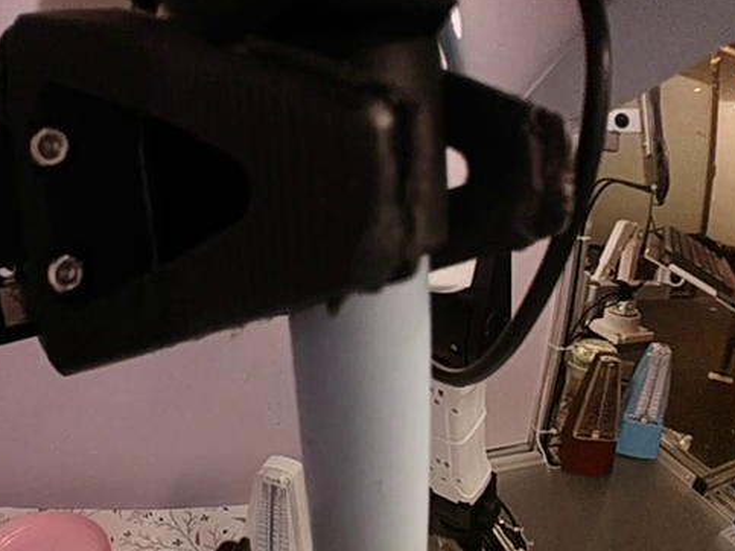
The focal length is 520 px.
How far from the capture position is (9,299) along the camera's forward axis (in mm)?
89

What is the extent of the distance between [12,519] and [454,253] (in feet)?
2.53

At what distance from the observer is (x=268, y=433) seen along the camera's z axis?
28.75 inches

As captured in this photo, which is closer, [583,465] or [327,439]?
[327,439]

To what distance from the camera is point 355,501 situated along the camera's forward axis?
63 mm

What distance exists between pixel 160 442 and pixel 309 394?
0.73m

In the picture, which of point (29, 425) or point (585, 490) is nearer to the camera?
point (29, 425)

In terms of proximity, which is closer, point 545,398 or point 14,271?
point 14,271

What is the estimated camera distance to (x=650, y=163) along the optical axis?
0.65 meters

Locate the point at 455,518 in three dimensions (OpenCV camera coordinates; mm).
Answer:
(102, 269, 531)

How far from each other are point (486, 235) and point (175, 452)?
74.7 cm

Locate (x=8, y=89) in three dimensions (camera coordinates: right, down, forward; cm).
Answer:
(-5.7, -3.1, 6.6)

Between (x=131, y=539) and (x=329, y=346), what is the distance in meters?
0.71

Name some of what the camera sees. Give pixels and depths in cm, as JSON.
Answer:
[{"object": "pole", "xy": [364, 446], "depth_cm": 6.1}]

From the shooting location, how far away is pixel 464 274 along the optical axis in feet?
1.27

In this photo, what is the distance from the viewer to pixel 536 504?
2.340ft

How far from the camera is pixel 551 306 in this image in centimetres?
79.3

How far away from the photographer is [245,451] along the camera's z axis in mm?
727
